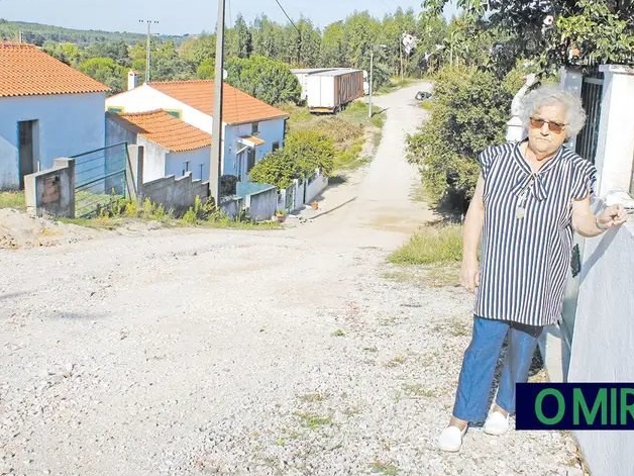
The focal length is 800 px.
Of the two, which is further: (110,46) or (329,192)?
(110,46)

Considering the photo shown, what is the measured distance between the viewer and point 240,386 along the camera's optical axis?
4673mm

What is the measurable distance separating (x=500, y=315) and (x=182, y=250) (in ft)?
25.2

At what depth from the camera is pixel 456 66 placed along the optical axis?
25151mm

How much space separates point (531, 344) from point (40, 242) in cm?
873

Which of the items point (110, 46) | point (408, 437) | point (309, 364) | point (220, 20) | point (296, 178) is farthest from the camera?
point (110, 46)

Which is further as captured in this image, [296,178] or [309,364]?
[296,178]

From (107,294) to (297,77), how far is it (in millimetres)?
54230

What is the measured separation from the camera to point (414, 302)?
7.07m

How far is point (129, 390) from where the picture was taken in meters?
4.57

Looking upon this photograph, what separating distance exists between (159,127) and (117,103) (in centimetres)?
737

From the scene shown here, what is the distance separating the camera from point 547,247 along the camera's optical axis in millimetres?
3351

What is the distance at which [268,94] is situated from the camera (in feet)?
183

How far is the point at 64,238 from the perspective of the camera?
11485 mm

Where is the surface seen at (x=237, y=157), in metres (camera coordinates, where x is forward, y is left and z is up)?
(33.54, 3.30, 3.36)

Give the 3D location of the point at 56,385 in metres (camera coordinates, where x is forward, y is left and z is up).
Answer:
(4.60, 1.49, -0.84)

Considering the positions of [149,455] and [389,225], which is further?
[389,225]

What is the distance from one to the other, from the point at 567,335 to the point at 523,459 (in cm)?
129

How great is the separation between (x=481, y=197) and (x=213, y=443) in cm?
172

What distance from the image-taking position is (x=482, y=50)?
7.00 metres

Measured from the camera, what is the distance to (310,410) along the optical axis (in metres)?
4.30

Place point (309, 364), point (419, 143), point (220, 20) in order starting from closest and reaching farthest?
point (309, 364)
point (220, 20)
point (419, 143)

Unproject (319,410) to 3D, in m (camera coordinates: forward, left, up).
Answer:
(4.30, -0.01, -0.92)
